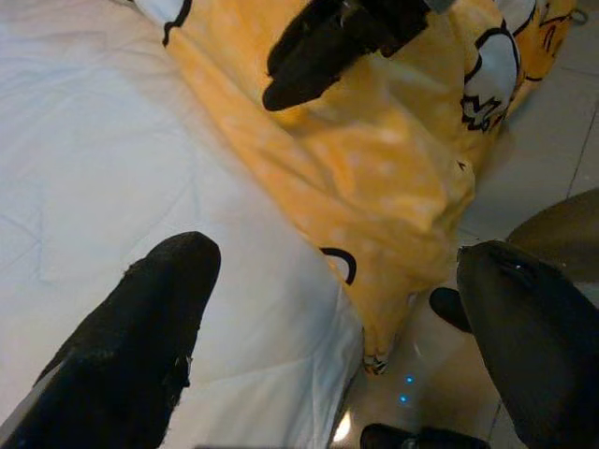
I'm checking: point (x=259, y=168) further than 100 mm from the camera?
yes

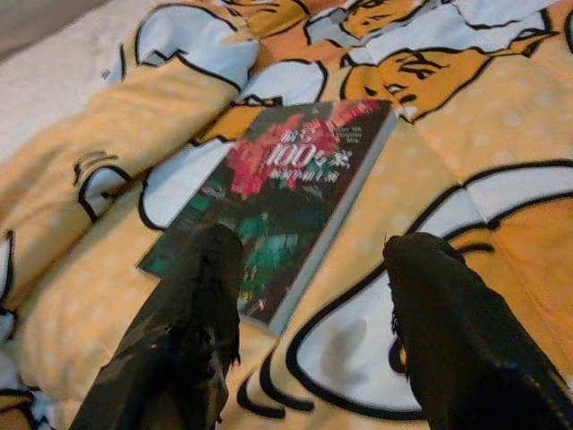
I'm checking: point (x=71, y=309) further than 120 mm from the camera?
yes

